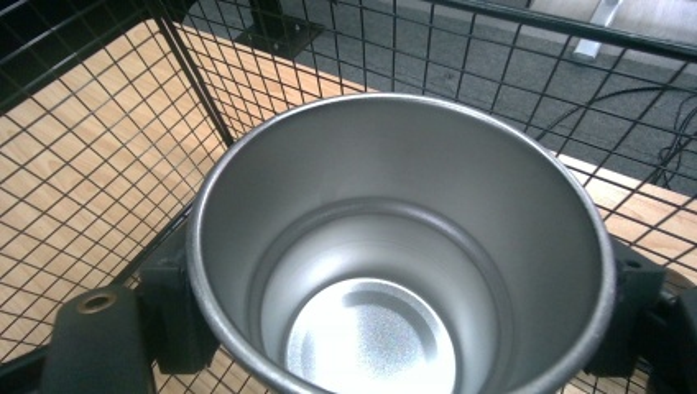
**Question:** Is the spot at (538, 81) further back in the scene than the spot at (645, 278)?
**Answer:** Yes.

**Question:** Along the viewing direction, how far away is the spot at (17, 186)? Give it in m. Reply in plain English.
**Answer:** Approximately 0.311 meters.

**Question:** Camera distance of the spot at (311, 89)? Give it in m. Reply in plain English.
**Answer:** I'd say 0.334 meters.

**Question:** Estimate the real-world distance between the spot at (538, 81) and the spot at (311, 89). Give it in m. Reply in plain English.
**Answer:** Roughly 1.111 meters in a straight line.

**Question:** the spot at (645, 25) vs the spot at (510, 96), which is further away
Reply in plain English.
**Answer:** The spot at (645, 25) sits farther back.

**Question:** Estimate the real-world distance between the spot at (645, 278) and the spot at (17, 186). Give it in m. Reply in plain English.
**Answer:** Looks like 0.423 meters.

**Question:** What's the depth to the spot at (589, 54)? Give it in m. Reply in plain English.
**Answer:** Roughly 1.179 meters from the viewpoint.

